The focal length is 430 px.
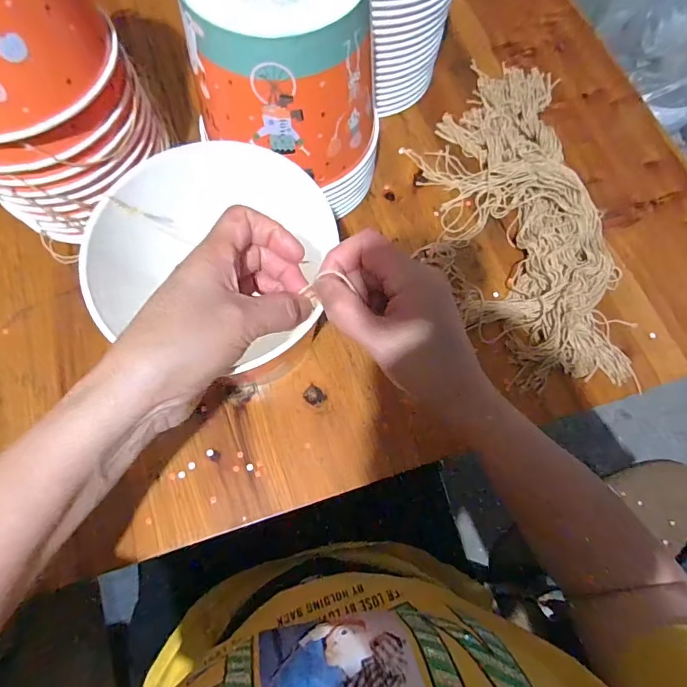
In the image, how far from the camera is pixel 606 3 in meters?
1.041

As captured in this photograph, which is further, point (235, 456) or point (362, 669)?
point (235, 456)

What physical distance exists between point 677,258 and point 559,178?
146mm

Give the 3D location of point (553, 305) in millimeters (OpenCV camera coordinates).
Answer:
(195, -35, 401)

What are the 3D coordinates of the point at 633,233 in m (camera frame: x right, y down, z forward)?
(0.306, -0.116, 0.456)

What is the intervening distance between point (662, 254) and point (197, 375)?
0.479 meters

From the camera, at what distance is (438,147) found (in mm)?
478

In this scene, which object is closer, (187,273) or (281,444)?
(187,273)

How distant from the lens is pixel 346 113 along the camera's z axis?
0.338 meters

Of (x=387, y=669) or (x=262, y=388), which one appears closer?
(x=387, y=669)

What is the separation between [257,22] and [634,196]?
419 mm

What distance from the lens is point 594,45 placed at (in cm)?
53.1

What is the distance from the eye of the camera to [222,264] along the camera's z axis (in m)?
0.226

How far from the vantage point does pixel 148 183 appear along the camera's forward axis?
29.7 centimetres

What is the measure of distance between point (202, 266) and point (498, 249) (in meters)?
0.326

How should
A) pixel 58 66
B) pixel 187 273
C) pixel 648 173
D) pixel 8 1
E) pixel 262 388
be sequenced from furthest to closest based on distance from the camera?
pixel 648 173 > pixel 262 388 > pixel 58 66 > pixel 8 1 > pixel 187 273

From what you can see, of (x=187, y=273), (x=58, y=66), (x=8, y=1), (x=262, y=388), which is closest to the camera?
(x=187, y=273)

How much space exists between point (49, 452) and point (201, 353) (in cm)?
7.6

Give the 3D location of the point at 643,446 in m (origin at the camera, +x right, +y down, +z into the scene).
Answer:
(0.747, 0.256, 1.076)

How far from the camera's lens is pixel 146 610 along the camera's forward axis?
496 mm

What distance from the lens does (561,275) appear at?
410 millimetres

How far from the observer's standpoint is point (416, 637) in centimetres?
24.6

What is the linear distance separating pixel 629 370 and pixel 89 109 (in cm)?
50.8
